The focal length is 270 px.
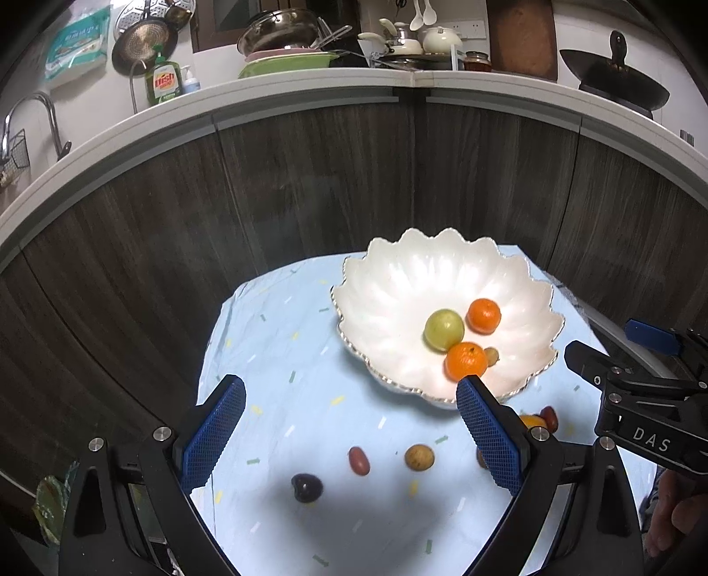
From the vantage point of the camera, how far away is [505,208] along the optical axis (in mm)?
478

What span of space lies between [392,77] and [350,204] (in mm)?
309

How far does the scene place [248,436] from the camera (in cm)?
25.3

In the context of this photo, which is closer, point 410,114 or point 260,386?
point 260,386

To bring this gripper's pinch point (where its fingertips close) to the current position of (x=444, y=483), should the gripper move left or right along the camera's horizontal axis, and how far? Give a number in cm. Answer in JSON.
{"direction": "right", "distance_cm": 8.9}

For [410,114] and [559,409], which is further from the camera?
[410,114]

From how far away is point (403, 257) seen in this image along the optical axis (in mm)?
404

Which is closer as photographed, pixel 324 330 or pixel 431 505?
pixel 431 505

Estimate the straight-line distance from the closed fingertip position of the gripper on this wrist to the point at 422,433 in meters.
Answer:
0.172

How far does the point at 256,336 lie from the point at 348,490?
235 millimetres

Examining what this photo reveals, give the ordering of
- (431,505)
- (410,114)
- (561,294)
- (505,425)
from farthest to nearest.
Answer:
(410,114) → (561,294) → (431,505) → (505,425)

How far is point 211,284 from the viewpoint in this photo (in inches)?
18.22

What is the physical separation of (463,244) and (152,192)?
1.622 feet

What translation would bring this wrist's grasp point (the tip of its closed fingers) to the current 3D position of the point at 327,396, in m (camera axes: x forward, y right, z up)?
(0.160, -0.026, -0.072)

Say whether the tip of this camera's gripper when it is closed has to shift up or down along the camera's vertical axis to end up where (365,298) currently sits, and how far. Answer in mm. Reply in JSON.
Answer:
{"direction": "up", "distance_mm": 38}

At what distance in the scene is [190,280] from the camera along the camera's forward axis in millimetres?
431

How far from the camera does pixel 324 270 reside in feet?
1.525

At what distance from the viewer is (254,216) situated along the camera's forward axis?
452mm

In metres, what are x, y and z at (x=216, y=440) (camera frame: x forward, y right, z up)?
(0.078, -0.047, -0.049)

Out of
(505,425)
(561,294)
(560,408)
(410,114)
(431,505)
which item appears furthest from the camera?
(410,114)

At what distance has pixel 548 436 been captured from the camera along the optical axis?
0.202ft

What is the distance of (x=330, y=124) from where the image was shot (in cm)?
43.9

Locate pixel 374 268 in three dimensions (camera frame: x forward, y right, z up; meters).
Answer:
(0.385, 0.034, 0.045)

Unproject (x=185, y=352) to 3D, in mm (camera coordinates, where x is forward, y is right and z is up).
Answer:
(490, -348, -109)

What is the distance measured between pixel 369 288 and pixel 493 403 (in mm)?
297

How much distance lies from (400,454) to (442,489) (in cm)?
5.7

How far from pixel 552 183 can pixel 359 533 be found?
1.919 feet
